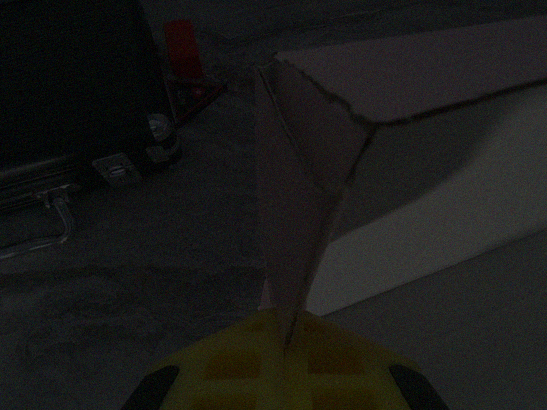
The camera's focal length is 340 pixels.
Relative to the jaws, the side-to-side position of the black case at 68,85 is 17.3 cm to the left.
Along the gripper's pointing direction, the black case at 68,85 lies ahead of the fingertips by 21.3 cm.
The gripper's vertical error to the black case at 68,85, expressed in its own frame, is 4.3 cm up.
